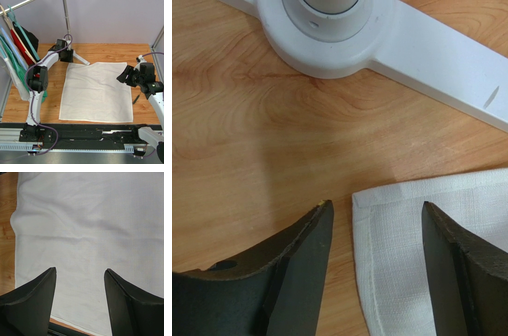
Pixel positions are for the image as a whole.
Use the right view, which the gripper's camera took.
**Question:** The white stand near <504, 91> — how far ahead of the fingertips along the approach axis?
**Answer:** around 4.8 cm

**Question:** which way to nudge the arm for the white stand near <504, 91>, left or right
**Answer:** right

